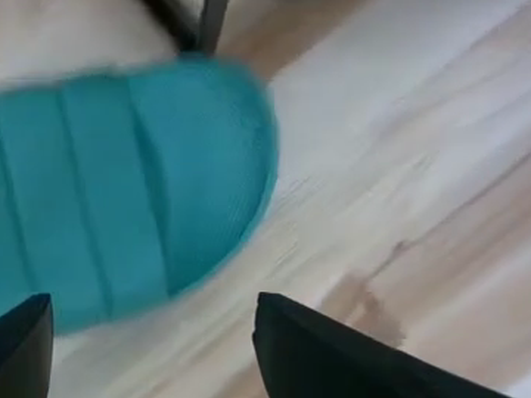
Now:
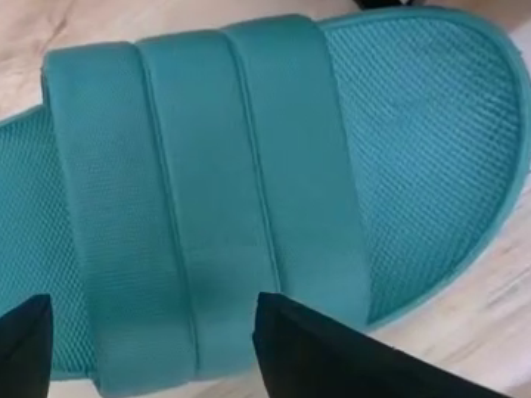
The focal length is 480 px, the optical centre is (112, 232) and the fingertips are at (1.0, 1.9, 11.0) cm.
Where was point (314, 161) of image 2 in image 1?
[120, 182]
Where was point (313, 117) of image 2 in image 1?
[118, 148]
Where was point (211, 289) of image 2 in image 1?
[50, 279]
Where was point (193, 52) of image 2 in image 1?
[33, 103]
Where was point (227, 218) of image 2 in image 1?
[59, 228]
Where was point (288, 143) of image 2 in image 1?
[101, 169]
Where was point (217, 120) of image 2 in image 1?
[50, 153]
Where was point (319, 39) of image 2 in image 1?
[124, 88]
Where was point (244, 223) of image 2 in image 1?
[71, 231]
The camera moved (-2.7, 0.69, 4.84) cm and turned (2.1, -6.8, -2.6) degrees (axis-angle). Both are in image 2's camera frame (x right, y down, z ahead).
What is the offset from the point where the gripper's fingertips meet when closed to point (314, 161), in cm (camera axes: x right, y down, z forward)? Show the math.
Same point in image 1: (120, 182)
Lens distortion: small
Corrected for the turn = (120, 182) rotated by (-2.1, 6.8, 2.6) degrees = (179, 201)
Parallax in x = 179 - 314 = -135 px
Pixels from centre = 179 - 112 = 67 px
Depth = (focal length * move right - pixels from centre * move ahead) / parallax = (480 * (-2.7) - 67 * 4.84) / (-135) = (-1296 - 324.28) / (-135) = -1620.28 / (-135) = 12.0 cm
Right of the camera = (x - centre x) * depth / focal length = (314 - 112) * 12.0 / 480 = 5.0 cm
Down from the camera = (y - centre y) * depth / focal length = (161 - 232) * 12.0 / 480 = -1.8 cm
Offset = (right, down, depth) - fingertips = (5.0, -1.8, 12.0) - (1.0, 1.9, 11.0) = (4.0, -3.7, 1.0) cm
Between the fingers? no
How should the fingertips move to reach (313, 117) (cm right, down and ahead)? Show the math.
Same point in image 1: (118, 148)
Lens distortion: small
Corrected for the turn = (118, 148) rotated by (-2.1, 6.8, 2.6) degrees = (179, 167)
Parallax in x = 179 - 313 = -134 px
Pixels from centre = 179 - 112 = 67 px
Depth = (focal length * move right - pixels from centre * move ahead) / parallax = (480 * (-2.7) - 67 * 4.84) / (-134) = (-1296 - 324.28) / (-134) = -1620.28 / (-134) = 12.1 cm
Right of the camera = (x - centre x) * depth / focal length = (313 - 112) * 12.1 / 480 = 5.1 cm
Down from the camera = (y - centre y) * depth / focal length = (117 - 232) * 12.1 / 480 = -2.9 cm
Offset = (right, down, depth) - fingertips = (5.1, -2.9, 12.1) - (1.0, 1.9, 11.0) = (4.1, -4.8, 1.1) cm
Between the fingers? no
